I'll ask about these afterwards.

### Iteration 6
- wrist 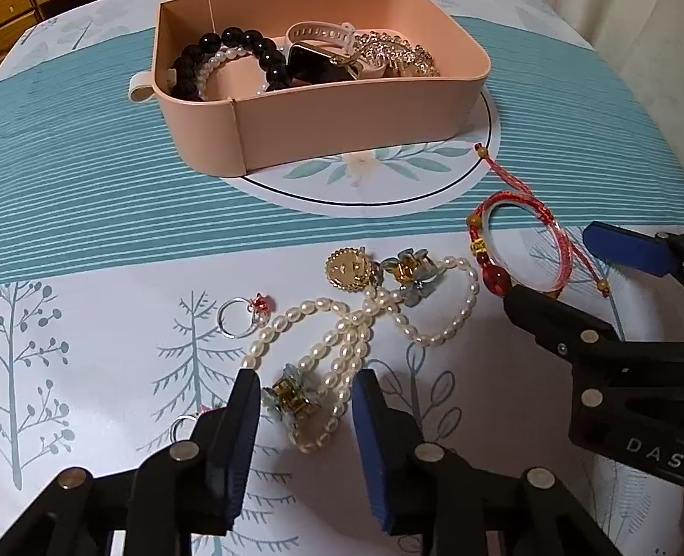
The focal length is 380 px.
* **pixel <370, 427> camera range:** 9.1 centimeters

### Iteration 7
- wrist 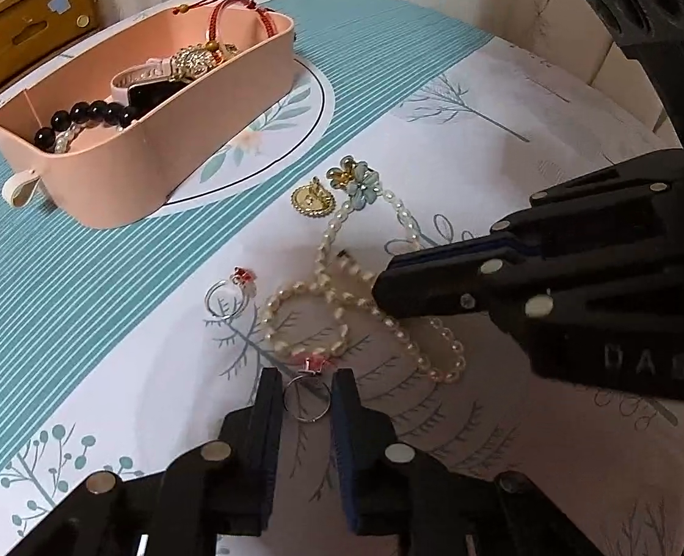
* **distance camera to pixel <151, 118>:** 13.4 centimeters
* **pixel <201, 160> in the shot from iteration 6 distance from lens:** 16.8 centimeters
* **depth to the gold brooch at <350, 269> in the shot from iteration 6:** 15.9 centimeters
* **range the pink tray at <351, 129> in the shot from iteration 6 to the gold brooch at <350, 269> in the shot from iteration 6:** 7.1 centimeters
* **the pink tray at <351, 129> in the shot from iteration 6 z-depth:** 17.5 centimeters
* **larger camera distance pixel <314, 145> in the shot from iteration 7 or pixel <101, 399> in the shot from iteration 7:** Pixel <314, 145> in the shot from iteration 7
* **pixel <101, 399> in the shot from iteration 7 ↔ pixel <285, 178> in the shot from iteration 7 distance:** 13.3 centimeters
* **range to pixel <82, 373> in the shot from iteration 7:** 12.0 centimeters
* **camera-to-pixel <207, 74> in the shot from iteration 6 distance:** 20.4 centimeters
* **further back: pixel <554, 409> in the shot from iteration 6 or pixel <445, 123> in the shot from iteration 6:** Pixel <445, 123> in the shot from iteration 6
